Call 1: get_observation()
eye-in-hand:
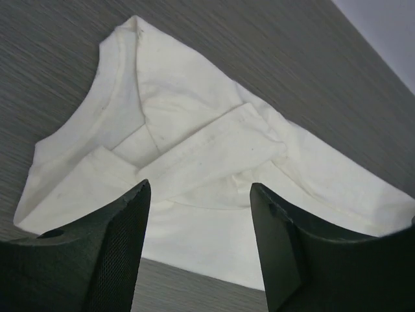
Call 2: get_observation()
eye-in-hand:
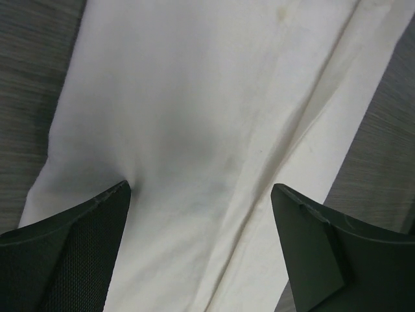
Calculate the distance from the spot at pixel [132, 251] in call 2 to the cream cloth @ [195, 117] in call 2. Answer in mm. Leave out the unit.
96
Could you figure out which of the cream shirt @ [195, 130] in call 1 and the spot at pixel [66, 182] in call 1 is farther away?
cream shirt @ [195, 130] in call 1
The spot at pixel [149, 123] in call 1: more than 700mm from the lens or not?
No.
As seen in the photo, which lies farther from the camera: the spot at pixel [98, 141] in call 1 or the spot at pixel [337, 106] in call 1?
spot at pixel [337, 106] in call 1
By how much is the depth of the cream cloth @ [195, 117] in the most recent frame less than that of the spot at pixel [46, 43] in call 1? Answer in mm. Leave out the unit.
107
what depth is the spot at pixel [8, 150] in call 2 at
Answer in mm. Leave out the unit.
114
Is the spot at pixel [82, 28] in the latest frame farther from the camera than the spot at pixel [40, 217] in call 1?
No.
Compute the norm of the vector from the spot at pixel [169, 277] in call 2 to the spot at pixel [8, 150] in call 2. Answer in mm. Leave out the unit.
134
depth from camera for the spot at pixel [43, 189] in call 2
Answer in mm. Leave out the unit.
127
